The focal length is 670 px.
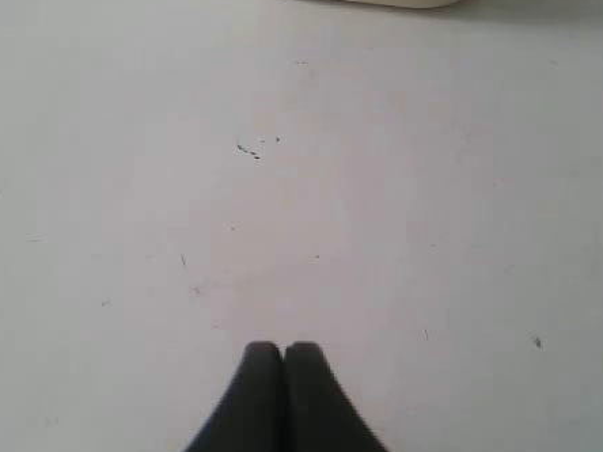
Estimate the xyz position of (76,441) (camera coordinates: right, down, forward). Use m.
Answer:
(-0.075, 0.072, 0.222)

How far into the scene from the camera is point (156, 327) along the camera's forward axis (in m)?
0.251

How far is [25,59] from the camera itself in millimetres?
359

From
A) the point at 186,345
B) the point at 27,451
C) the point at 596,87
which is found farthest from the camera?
the point at 596,87

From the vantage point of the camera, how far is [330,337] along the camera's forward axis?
25.3 centimetres

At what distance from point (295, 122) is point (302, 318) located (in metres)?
0.116

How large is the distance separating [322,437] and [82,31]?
347 mm

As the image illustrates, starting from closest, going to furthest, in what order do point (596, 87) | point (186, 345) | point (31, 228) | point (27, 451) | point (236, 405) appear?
point (236, 405) < point (27, 451) < point (186, 345) < point (31, 228) < point (596, 87)

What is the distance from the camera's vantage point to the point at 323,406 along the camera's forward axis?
0.092m

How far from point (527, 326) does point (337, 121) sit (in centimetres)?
13.6

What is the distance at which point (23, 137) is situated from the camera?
1.041 ft

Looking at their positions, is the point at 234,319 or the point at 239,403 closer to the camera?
the point at 239,403

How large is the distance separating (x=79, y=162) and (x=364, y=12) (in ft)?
0.639

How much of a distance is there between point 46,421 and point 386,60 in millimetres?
252

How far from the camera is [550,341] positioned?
0.843 feet

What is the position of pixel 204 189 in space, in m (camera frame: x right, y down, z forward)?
(-0.044, -0.017, 0.300)

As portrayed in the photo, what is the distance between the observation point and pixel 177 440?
0.224m

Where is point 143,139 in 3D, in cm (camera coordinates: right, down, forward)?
(-7.7, -4.2, 32.0)

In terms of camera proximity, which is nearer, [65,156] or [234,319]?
[234,319]

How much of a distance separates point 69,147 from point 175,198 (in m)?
0.063

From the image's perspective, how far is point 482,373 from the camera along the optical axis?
0.246 m

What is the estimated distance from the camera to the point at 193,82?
13.82 inches

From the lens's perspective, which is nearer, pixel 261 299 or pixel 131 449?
pixel 131 449
